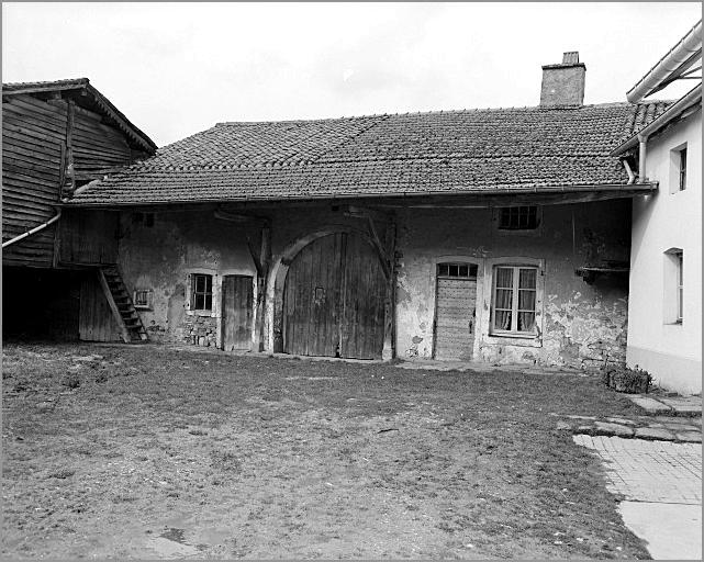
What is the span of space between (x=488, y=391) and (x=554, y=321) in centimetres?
329

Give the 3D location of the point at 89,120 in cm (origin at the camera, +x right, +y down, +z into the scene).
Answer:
(-603, -370, 1530)

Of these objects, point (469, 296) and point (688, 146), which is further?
point (469, 296)

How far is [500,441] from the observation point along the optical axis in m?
6.83

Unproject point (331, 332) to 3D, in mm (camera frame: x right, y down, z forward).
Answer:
(-451, 1104, 14391)

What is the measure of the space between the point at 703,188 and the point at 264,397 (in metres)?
6.41

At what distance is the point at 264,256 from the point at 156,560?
424 inches

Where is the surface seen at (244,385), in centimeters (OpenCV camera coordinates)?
(-165, 160, 1018)

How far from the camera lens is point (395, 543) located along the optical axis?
170 inches

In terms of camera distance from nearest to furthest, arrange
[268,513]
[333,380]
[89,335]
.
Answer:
[268,513], [333,380], [89,335]

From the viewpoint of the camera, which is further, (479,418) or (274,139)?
(274,139)

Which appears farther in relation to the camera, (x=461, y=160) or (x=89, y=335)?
(x=89, y=335)

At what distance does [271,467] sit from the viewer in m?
6.03

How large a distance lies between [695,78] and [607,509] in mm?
6564

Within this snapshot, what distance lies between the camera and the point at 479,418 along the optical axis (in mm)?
7922

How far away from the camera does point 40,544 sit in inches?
165

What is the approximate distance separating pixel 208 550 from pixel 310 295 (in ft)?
34.4

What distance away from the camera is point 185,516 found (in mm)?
4793

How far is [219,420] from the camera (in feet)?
25.4

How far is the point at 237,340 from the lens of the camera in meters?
15.0

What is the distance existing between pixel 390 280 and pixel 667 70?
6312mm

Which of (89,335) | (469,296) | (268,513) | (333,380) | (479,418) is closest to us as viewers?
(268,513)

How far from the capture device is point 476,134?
49.3 ft
